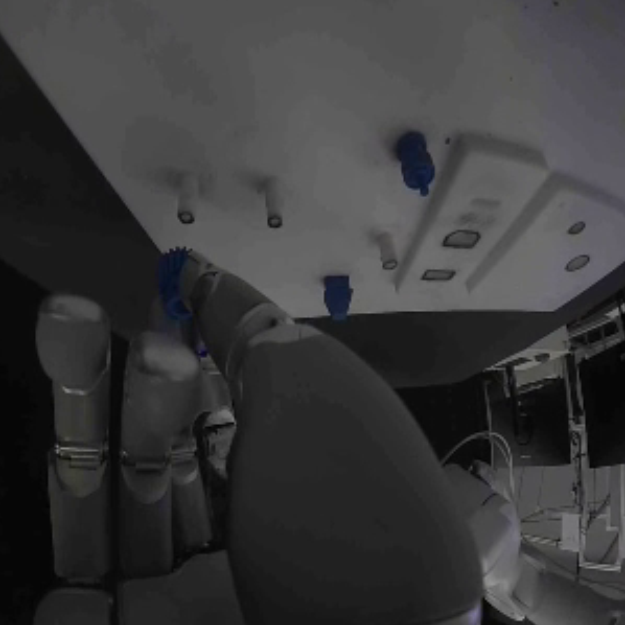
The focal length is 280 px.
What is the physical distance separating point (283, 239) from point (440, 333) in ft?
0.825

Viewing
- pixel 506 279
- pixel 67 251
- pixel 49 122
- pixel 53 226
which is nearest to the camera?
pixel 49 122

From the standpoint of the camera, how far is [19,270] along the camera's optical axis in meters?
0.136

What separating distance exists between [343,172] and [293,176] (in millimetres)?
24

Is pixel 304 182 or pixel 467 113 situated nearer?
pixel 467 113

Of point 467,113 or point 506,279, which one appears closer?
point 467,113

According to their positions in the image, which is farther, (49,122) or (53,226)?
(53,226)

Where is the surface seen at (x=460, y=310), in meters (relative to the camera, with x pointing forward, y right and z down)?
(0.278, 0.155, -0.007)

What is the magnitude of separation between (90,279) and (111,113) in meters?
0.133

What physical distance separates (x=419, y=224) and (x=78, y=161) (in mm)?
181

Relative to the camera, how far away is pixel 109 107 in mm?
81

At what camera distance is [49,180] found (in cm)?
9.5

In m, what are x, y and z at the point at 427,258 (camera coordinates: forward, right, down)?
(0.182, 0.076, -0.030)

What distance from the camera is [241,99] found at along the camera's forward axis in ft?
0.312

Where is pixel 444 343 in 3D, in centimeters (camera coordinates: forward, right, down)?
(37.9, 18.6, 2.9)

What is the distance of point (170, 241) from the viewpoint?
0.509ft

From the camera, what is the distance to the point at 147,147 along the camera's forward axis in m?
0.101

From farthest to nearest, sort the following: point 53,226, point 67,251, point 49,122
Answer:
1. point 67,251
2. point 53,226
3. point 49,122

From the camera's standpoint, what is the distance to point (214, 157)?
0.376 ft

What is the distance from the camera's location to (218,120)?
10.0 centimetres

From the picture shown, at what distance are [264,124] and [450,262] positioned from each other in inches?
5.55

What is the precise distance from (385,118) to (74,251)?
190 mm

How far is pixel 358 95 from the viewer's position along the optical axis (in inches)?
3.92
